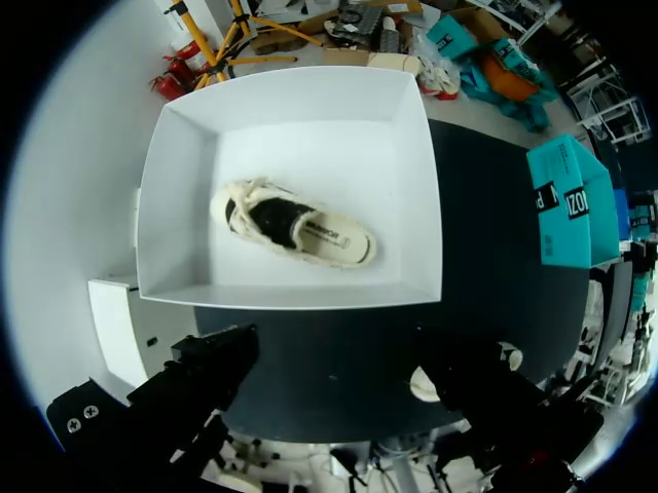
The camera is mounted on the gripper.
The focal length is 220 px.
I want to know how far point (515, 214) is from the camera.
The depth is 34.8 centimeters.
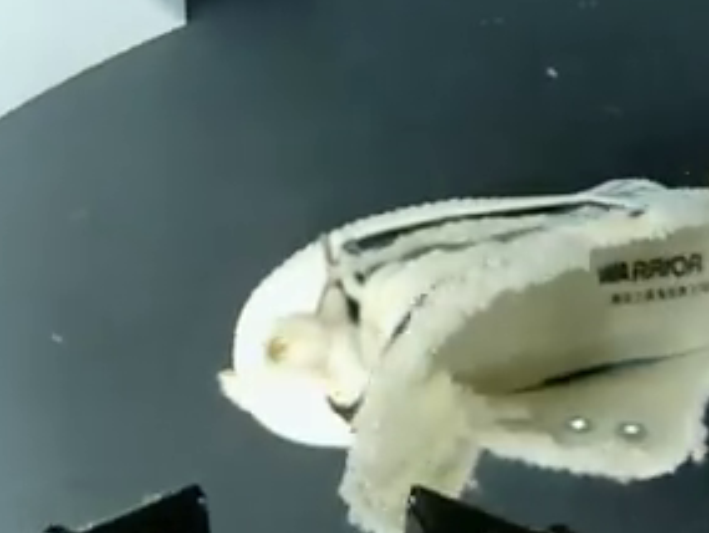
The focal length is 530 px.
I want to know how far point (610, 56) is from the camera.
The depth is 23.2 centimeters.
